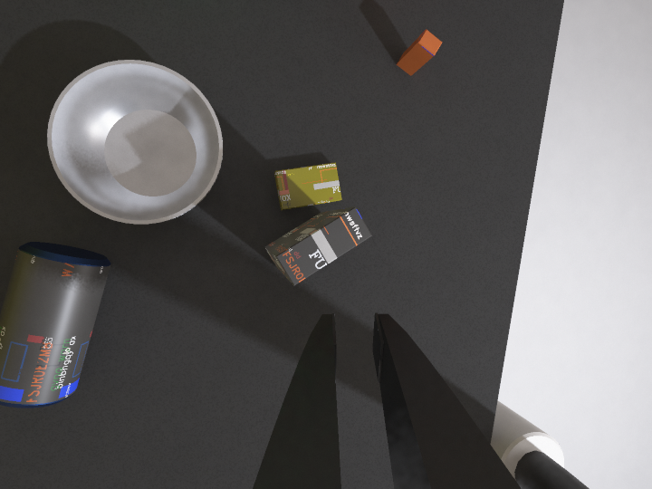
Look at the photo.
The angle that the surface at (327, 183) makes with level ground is 0°.
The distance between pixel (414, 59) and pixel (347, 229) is 8.6 inches.
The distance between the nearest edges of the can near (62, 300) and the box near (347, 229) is 5.3 inches.
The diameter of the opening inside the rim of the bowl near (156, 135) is 5.0 inches.
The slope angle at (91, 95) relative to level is 69°.
